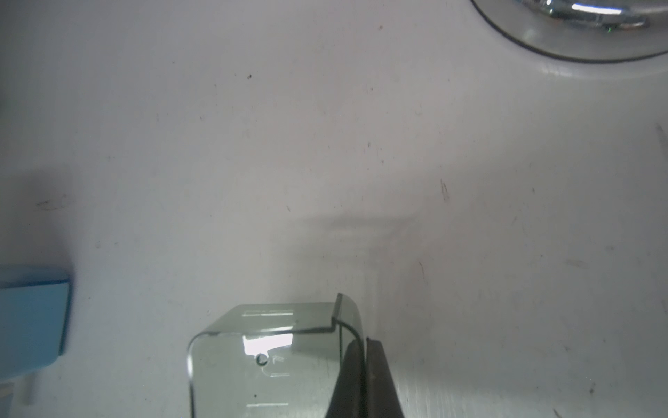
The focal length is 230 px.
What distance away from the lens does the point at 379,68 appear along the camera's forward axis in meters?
0.140

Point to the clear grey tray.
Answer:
[267,361]

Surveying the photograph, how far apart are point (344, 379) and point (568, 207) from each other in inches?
4.90

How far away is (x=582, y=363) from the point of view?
0.102 meters

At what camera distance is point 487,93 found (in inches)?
4.96

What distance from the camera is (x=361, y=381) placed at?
75mm

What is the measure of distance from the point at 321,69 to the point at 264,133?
0.053m

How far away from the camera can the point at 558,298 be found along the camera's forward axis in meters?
0.107

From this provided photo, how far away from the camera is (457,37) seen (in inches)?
5.25

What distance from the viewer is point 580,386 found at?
10.1cm

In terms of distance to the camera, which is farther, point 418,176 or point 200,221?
point 200,221

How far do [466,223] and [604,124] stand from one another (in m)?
0.079

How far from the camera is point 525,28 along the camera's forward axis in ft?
0.394

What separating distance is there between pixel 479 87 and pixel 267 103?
12.7 cm

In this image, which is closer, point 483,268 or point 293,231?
point 483,268

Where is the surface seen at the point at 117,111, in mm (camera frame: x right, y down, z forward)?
(-174, -74, 177)

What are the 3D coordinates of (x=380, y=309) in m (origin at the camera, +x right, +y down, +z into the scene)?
(0.018, 0.045, 0.121)
